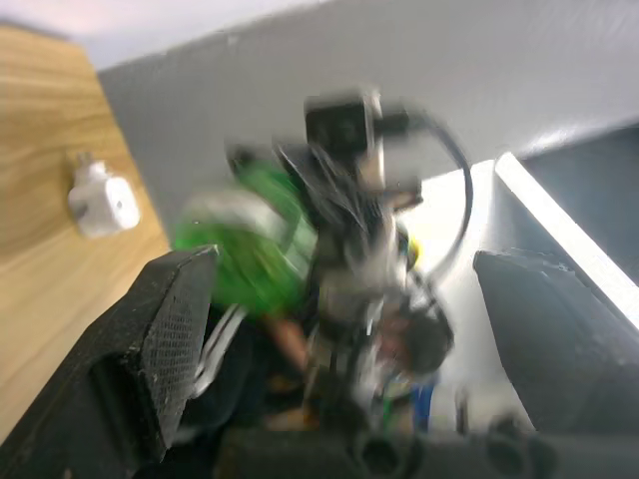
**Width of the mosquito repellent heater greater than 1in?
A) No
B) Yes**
B)

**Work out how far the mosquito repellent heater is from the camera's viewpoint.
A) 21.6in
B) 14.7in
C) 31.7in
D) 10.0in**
B)

